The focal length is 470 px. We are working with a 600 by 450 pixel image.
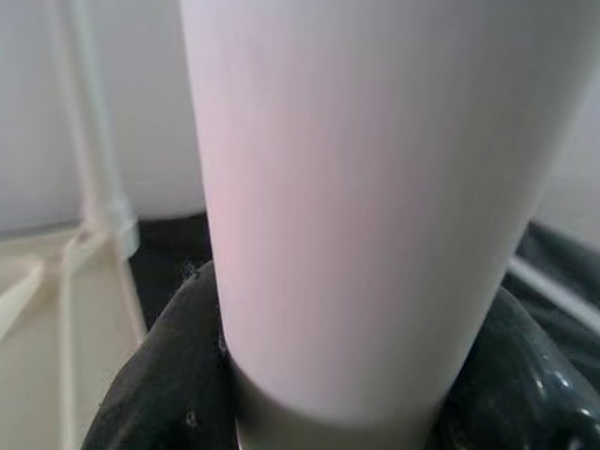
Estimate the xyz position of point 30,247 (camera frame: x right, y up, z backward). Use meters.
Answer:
(-0.304, -0.026, -0.519)

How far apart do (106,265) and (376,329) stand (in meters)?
0.538

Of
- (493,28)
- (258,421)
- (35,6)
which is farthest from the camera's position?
(35,6)

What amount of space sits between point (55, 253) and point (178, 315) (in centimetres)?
52.4

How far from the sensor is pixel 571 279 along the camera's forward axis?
56.1cm

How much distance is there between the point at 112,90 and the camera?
0.501m

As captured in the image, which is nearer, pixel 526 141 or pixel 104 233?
pixel 526 141

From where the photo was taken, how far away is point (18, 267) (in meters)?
0.521

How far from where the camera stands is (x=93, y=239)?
52.9cm

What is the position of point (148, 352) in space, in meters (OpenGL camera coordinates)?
(-0.020, -0.017, -0.062)

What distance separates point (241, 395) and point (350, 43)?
48 mm

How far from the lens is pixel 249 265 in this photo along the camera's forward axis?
0.180ft

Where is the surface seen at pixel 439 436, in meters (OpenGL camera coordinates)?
(0.020, -0.030, -0.067)

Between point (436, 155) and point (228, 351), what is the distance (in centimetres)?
3.7

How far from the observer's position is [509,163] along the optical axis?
5.5cm

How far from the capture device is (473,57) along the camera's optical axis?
4.7cm

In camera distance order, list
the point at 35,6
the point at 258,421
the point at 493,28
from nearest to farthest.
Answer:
the point at 493,28 < the point at 258,421 < the point at 35,6

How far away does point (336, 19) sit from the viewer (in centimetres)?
4.5

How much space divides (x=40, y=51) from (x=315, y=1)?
1.708 feet

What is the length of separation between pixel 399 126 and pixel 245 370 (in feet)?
0.121

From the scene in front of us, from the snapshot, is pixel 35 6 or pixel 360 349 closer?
pixel 360 349

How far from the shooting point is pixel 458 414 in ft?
0.203
